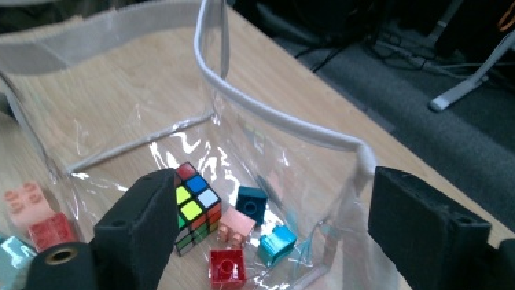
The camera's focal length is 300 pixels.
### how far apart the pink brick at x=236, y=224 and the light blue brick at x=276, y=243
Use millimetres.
42

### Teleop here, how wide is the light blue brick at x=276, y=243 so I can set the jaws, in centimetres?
2.6

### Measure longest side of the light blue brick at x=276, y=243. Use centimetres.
3.9

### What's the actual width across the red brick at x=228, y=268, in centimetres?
3.4

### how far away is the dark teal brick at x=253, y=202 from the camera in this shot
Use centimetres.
31.1

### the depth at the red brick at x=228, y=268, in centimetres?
28.2

